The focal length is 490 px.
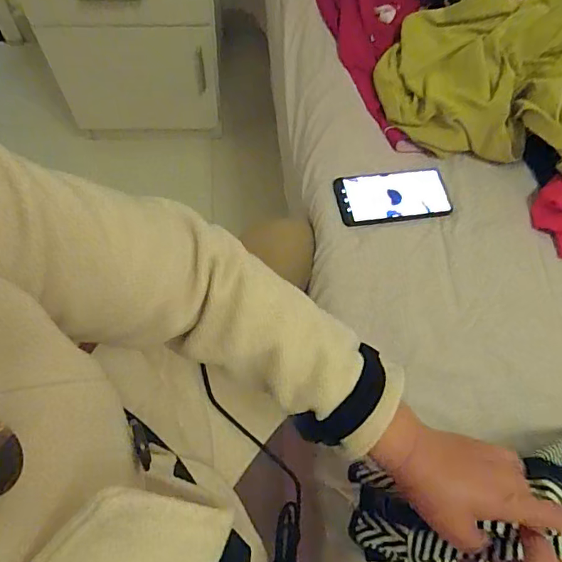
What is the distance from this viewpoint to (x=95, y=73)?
1.07 m

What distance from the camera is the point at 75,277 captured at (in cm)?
23.9

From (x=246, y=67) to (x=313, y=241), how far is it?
0.71 m

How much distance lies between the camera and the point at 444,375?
63.2 cm

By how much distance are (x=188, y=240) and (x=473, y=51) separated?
599 millimetres

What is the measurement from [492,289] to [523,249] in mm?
78

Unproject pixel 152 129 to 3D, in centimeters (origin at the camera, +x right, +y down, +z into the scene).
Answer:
(-34.4, -40.4, 125.3)

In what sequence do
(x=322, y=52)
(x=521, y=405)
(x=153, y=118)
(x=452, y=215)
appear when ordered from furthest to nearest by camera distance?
(x=153, y=118), (x=322, y=52), (x=452, y=215), (x=521, y=405)

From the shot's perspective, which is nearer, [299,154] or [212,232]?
[212,232]

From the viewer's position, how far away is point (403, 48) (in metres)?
0.76

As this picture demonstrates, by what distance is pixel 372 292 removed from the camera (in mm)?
648

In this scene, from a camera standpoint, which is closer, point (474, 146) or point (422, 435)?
point (422, 435)

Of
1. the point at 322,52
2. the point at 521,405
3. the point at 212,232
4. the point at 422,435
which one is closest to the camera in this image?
the point at 212,232

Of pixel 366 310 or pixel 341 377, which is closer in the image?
pixel 341 377

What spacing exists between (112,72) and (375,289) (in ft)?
2.67

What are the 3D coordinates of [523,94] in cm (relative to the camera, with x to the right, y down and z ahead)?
(33.3, -26.2, 69.9)

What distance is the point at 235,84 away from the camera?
123.1 cm

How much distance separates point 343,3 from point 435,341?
563 mm

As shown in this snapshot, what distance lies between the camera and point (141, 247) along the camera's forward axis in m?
0.28

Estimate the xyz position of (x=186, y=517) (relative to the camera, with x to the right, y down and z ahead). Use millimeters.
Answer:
(-39, 95, 198)

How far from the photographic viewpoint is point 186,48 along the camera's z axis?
3.234 ft

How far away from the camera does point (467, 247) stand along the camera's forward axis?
709 millimetres

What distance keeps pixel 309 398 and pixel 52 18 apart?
0.95 m
